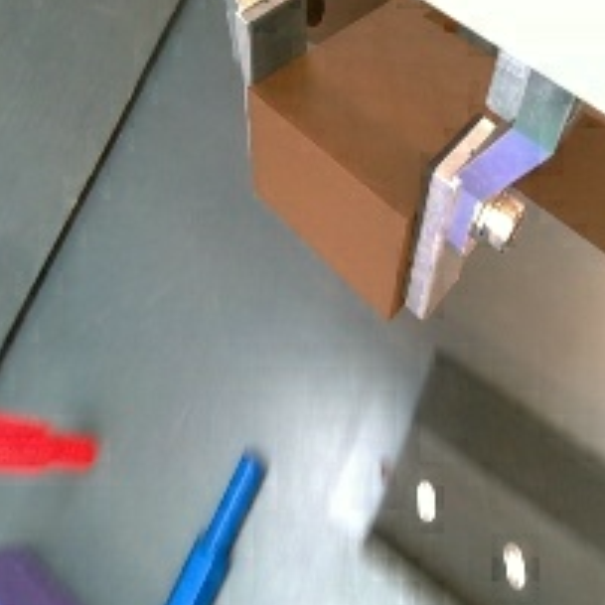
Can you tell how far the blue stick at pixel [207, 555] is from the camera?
Roughly 26.8 centimetres
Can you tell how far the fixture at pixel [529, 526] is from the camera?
Roughly 24.8 centimetres
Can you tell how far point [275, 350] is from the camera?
Roughly 30.6 centimetres
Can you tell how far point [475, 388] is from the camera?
Roughly 24.0 centimetres
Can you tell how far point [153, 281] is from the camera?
Roughly 33.5 centimetres
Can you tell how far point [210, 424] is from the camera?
Roughly 30.5 centimetres
